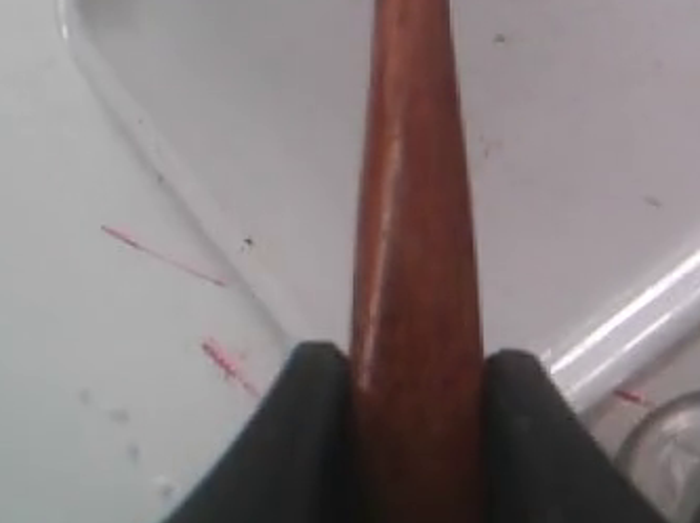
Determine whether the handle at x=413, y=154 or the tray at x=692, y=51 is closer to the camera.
The handle is nearer.
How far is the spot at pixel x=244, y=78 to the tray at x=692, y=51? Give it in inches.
I get 5.3 inches.
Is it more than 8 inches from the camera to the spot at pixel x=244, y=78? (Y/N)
Y
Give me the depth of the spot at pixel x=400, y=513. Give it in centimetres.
The spot at pixel x=400, y=513 sits about 11.1 centimetres away.
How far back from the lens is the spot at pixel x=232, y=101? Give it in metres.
That's 0.306 metres.
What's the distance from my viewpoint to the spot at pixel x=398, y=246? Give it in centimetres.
Close to 11.5 centimetres.
